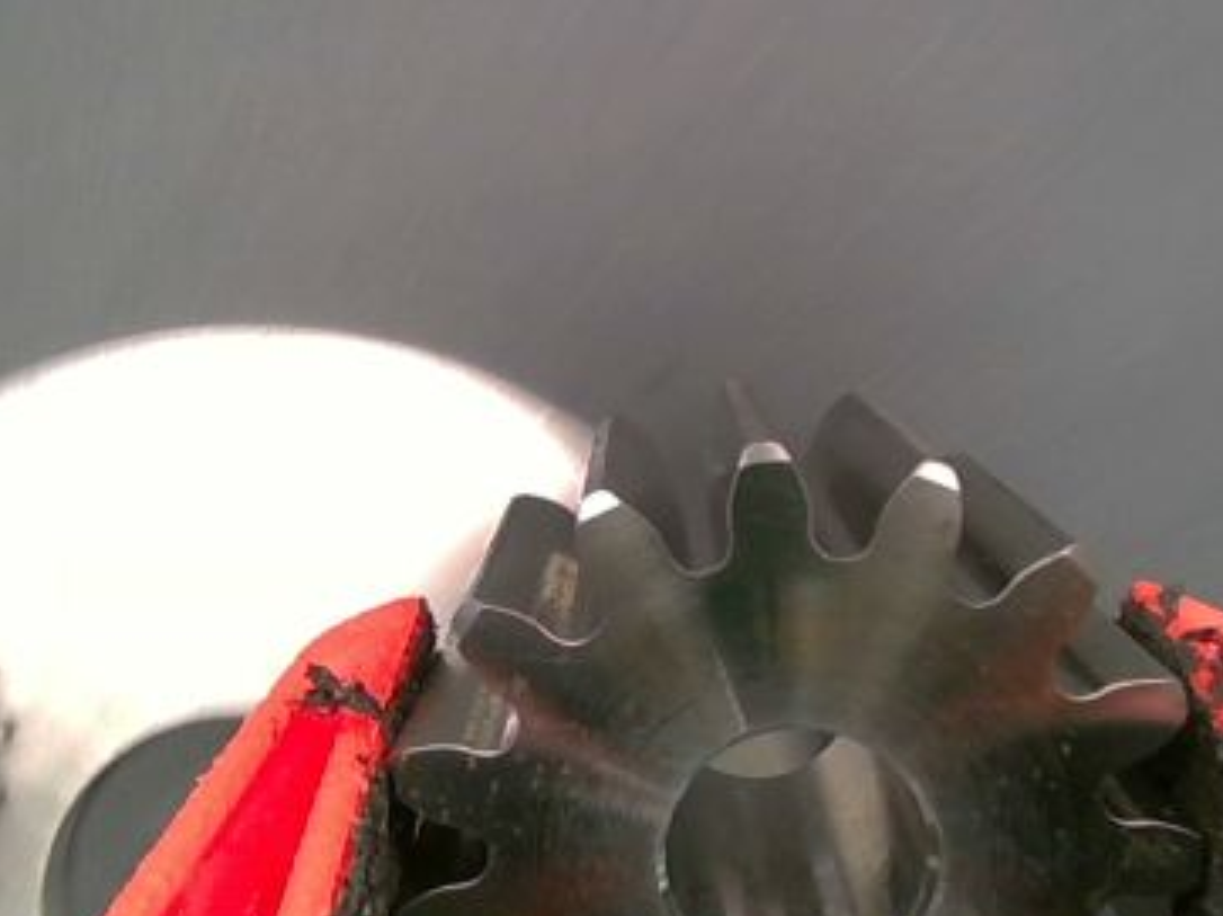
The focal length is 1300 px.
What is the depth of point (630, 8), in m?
0.16
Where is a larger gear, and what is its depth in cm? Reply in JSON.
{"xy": [785, 796], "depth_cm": 8.6}
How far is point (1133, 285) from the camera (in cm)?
16.7
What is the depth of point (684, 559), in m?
0.08
